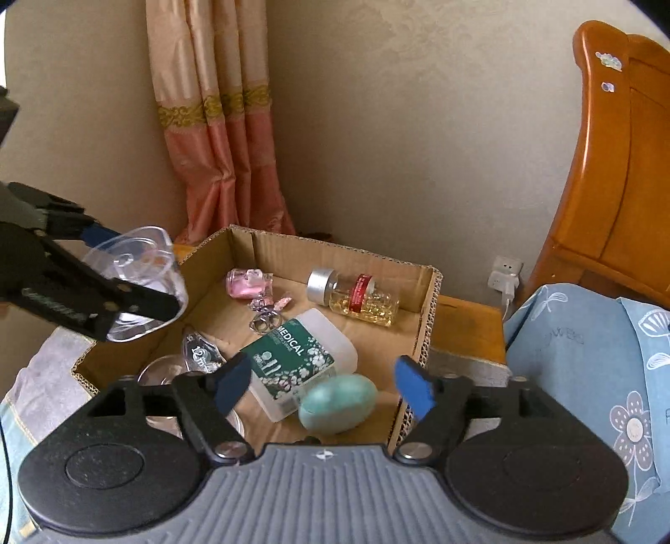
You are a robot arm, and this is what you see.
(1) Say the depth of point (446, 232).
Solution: 81.2 centimetres
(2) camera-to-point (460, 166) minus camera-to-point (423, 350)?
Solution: 46.5 centimetres
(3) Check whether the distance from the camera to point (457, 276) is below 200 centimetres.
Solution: yep
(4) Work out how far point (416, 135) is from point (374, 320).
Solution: 58.5 centimetres
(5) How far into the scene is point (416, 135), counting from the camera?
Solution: 69.0 centimetres
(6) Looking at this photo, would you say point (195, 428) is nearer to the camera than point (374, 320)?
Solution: yep
